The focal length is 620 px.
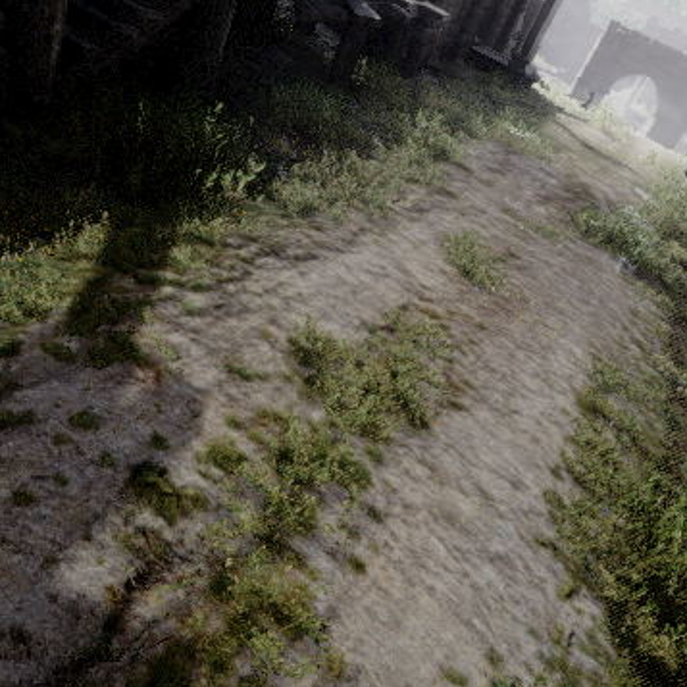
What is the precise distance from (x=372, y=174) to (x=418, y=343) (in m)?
3.86

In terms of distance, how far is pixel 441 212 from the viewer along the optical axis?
26.1 feet

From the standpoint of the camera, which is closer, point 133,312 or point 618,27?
point 133,312

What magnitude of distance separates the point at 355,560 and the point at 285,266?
9.00 feet

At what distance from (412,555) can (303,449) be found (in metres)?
0.86

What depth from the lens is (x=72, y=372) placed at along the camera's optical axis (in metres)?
3.60

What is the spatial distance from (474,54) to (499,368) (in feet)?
68.0

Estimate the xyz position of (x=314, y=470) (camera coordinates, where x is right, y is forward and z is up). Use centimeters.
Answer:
(-16, 376, -74)

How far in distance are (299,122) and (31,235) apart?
16.5 ft

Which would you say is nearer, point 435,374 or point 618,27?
point 435,374

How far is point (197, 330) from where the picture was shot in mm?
4280

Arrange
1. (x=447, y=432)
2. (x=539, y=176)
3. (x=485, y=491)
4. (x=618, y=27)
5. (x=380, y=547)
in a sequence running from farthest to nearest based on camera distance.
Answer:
(x=618, y=27) → (x=539, y=176) → (x=447, y=432) → (x=485, y=491) → (x=380, y=547)

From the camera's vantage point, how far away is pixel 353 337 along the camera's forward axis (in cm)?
494

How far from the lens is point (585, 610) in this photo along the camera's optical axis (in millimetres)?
3714

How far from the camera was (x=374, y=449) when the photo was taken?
406 cm

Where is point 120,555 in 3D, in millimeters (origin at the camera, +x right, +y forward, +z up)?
(-1015, 2961, -953)

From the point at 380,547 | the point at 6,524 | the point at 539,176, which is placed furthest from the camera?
the point at 539,176

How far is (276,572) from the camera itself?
3.16 meters

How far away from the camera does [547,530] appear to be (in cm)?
404

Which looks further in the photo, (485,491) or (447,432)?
(447,432)

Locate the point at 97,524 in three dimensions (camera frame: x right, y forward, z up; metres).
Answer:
(-1.15, 3.02, -0.83)

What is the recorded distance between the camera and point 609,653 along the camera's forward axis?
3577 millimetres

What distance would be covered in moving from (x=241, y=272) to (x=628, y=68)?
4050cm
